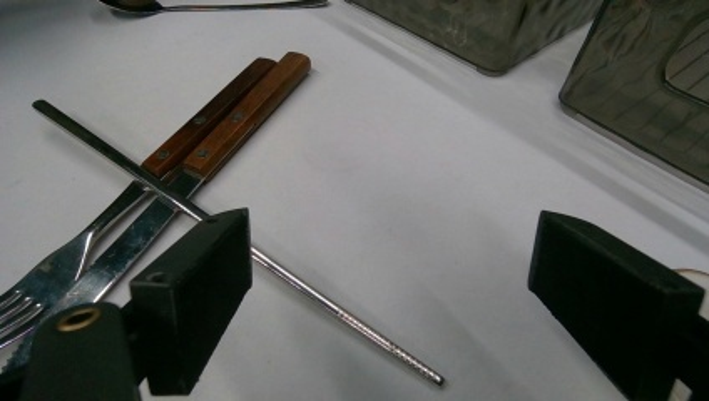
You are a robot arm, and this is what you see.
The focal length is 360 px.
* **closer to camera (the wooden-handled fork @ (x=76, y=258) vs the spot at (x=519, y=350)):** the spot at (x=519, y=350)
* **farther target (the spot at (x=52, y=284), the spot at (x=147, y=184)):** the spot at (x=147, y=184)
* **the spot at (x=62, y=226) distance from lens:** 16.2 centimeters
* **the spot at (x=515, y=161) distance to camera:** 16.7 centimeters
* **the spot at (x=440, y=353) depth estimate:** 11.9 centimeters
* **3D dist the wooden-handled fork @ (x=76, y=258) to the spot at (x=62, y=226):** 2.7 centimeters
